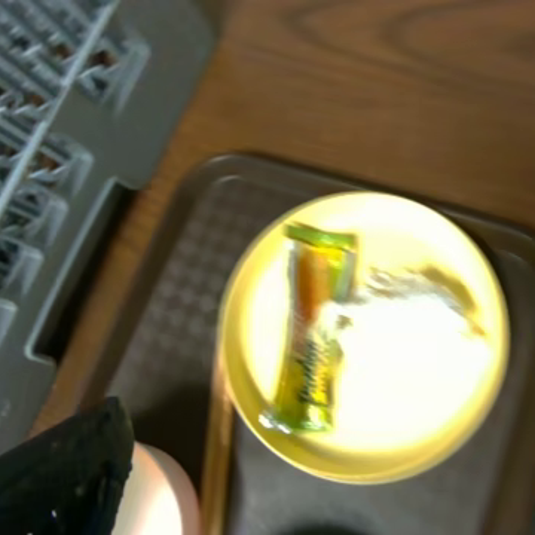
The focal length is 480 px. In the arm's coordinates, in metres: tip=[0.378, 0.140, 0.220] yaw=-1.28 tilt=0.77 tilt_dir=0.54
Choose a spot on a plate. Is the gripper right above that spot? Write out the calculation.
Plate: pixel (390, 240)
Spot straight below the gripper: (421, 429)
Error right in the image ≈ -0.015 m
Error up in the image ≈ 0.122 m
Image right, in the arm's axes = (cos(yaw), sin(yaw)) = (cos(-1.28), sin(-1.28)) = (0.287, -0.958)
Image up, in the arm's axes = (-sin(yaw), cos(yaw)) = (0.958, 0.287)
Move = error right × image right + error up × image up = -0.015 × (0.287, -0.958) + 0.122 × (0.958, 0.287) = (0.113, 0.049) m
Target = tip + move = (0.378, 0.140) + (0.113, 0.049) = (0.491, 0.189) m
Length of the move = √(0.113² + 0.049²) = 0.123 m
Lined up (within 0.02 m)? 0.123 ≥ 0.02, so no
